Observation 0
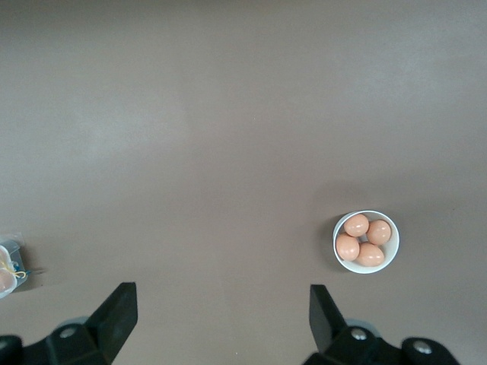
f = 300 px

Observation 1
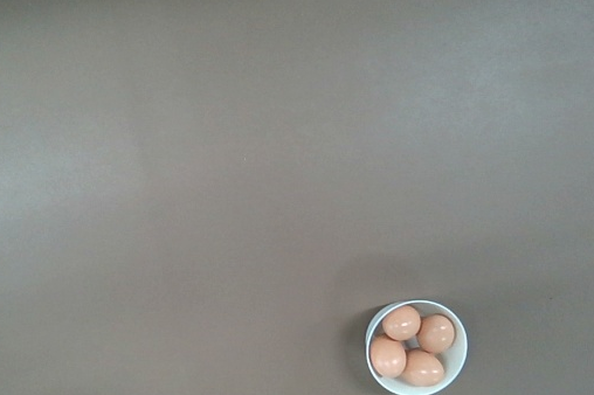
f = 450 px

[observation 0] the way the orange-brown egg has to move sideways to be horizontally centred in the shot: left.
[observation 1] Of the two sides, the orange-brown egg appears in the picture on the right.
